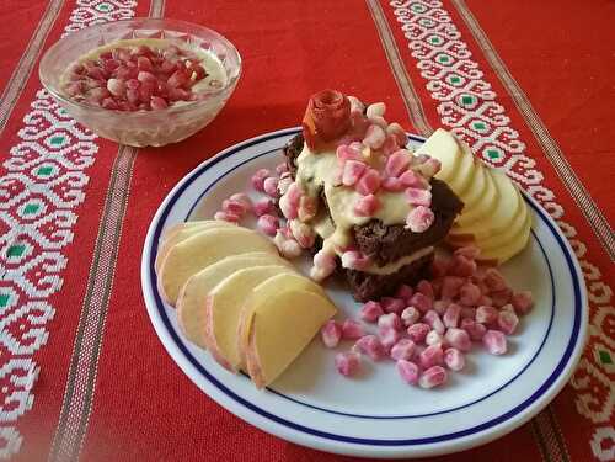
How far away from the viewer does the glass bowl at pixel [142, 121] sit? Somewhere near 21.7 inches.
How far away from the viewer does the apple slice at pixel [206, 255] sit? Somewhere near 18.5 inches.
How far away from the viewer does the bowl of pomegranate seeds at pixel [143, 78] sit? Somewhere near 22.4 inches.
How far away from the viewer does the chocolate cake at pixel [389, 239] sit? Somewhere near 18.2 inches.
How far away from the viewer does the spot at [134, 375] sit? Somewhere near 18.2 inches.
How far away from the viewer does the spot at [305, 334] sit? Somewhere near 18.1 inches.
